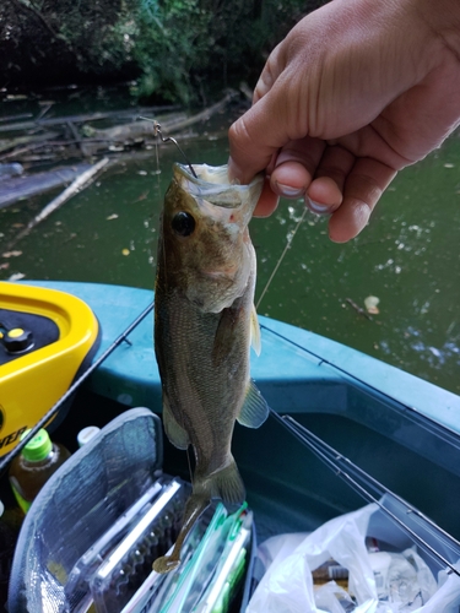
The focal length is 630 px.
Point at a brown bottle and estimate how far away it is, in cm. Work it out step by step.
Location: (34, 467)
Edge pixels: (17, 502), (49, 438)
Size in the image = √((49 − 17)² + (502 − 438)²) = 72 px
True size ≈ 6.8 cm
Distance = focal length × true size / size in the image = 630 × 6.8 / 72 = 59.5 cm
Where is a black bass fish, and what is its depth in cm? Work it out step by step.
Location: (205, 330)
Edge pixels: (172, 569), (205, 164)
Size in the image = √((205 − 172)² + (569 − 164)²) = 406 px
True size ≈ 28.8 cm
Distance = focal length × true size / size in the image = 630 × 28.8 / 406 = 44.7 cm
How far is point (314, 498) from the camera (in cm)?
69.1
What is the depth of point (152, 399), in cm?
65.6
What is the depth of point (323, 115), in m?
0.44
